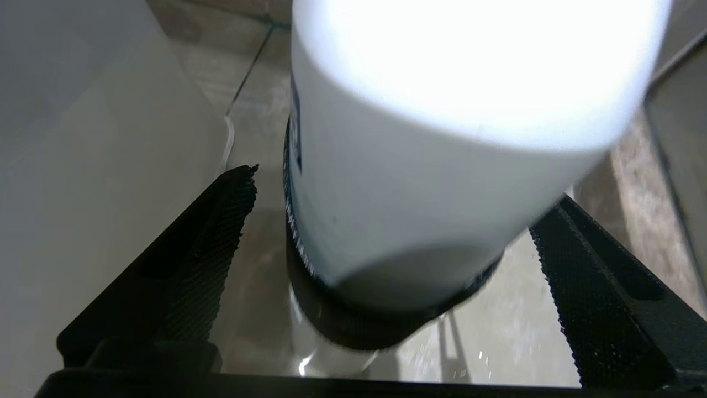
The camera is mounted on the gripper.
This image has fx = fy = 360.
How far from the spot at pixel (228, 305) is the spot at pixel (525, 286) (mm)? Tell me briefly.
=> It's about 196mm.
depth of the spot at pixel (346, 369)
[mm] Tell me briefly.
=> The spot at pixel (346, 369) sits about 206mm away.
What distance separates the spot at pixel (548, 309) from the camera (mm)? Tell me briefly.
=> It's 239mm away.
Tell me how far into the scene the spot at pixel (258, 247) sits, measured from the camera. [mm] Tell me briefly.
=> Maybe 229mm.
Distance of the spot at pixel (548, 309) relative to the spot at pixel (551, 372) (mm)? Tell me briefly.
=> roughly 40mm
